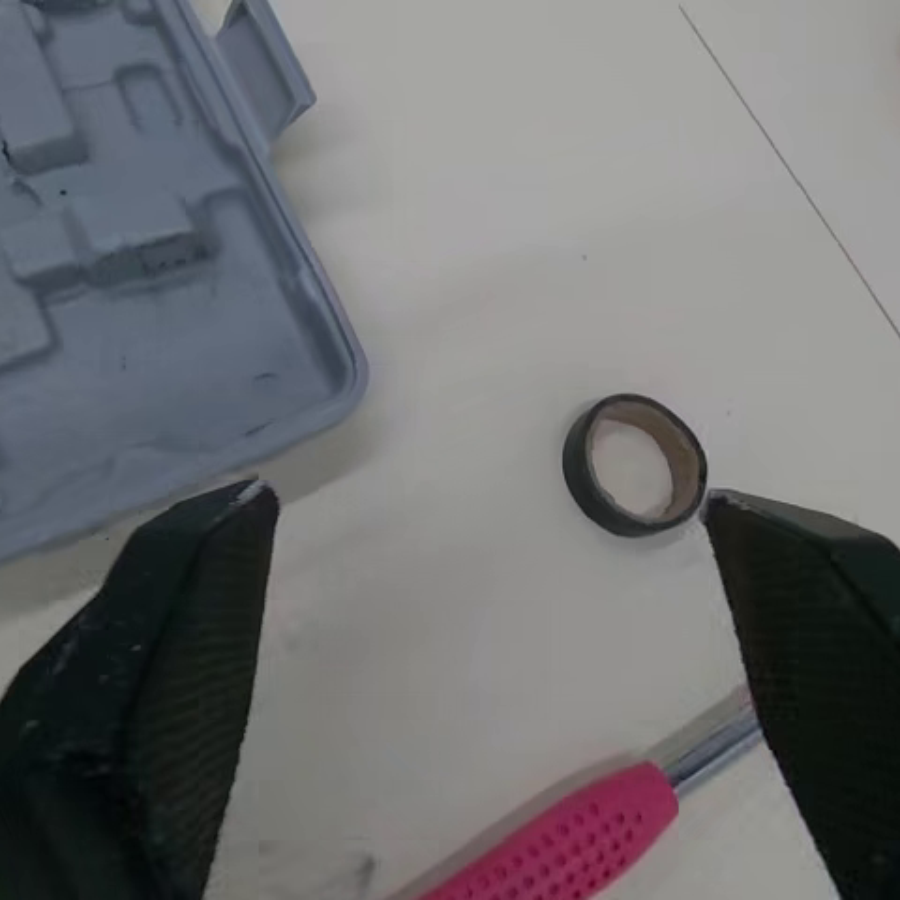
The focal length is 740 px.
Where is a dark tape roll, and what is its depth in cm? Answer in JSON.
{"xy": [632, 411], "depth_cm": 23.3}
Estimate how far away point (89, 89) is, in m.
0.209
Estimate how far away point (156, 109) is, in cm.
21.2
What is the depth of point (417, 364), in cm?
22.3
